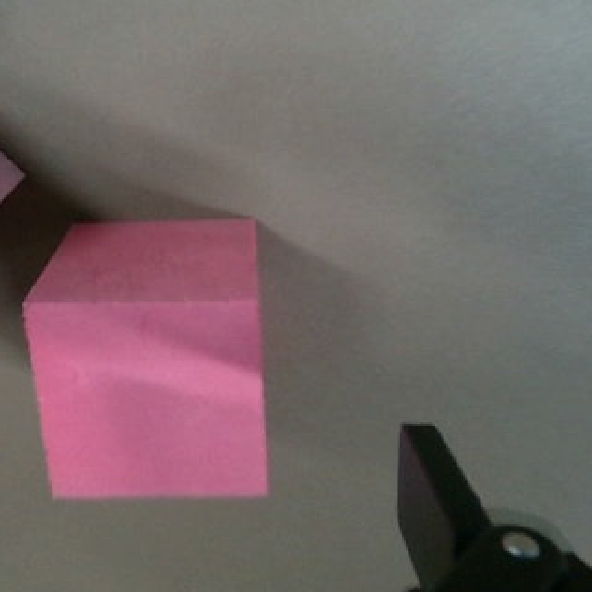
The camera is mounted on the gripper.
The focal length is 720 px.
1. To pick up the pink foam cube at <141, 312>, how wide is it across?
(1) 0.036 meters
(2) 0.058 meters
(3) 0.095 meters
2
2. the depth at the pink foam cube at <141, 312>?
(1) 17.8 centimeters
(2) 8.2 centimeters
1
